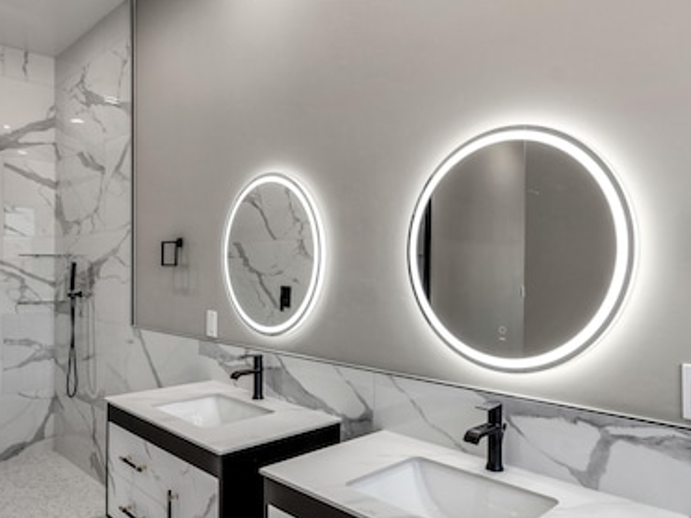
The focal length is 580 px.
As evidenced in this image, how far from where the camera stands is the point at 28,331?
156 inches

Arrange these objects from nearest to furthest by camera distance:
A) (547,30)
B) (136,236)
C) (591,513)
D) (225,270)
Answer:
(591,513), (547,30), (225,270), (136,236)

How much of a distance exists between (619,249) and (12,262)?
3.82m

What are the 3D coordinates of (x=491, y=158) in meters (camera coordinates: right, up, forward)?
(0.41, 0.28, 1.65)

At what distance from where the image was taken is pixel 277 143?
7.57 ft

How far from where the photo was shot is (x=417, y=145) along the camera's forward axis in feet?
5.99

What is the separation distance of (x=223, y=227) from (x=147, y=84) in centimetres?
108

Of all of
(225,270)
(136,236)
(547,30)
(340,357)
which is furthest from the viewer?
(136,236)

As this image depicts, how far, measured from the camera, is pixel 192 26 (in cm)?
279

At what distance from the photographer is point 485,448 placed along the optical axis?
1.64m

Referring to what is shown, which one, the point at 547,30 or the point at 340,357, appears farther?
the point at 340,357

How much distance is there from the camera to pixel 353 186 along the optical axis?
2.02m

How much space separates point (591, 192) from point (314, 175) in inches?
40.2

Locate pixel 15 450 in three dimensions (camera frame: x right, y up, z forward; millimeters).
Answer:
(-2270, -1318, 3871)

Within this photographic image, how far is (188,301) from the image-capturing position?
279 cm

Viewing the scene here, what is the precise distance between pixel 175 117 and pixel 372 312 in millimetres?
1591

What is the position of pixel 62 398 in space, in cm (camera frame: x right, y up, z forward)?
(-199, -98, 397)

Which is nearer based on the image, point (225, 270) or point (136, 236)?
point (225, 270)

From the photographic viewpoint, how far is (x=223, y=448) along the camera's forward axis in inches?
65.5

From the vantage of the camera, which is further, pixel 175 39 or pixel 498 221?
pixel 175 39

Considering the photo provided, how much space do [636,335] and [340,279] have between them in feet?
3.25

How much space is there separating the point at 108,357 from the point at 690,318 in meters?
3.07

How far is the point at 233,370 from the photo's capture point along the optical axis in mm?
2467
